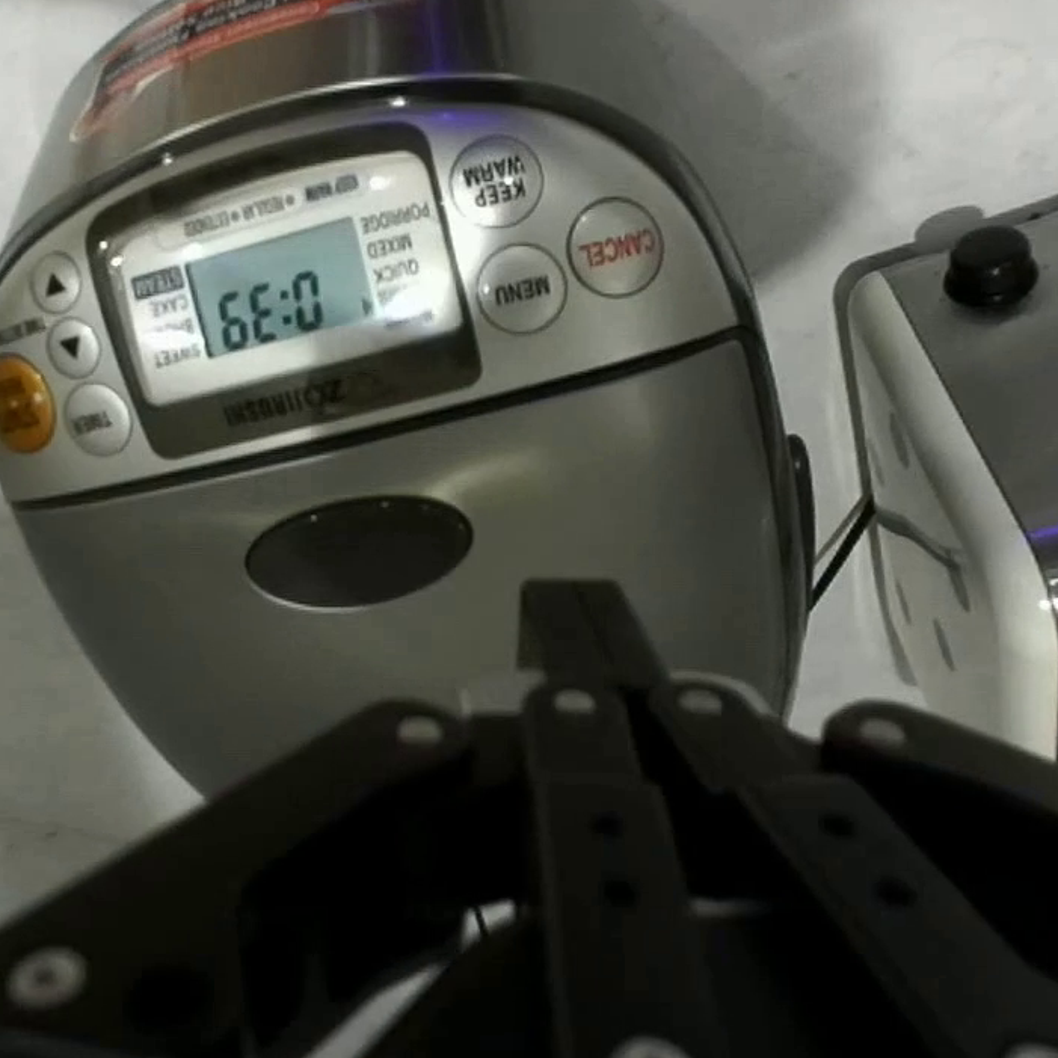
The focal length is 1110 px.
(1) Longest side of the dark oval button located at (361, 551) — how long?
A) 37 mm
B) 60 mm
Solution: B)
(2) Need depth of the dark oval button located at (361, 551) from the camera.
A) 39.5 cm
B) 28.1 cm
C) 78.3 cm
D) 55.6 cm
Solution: B)
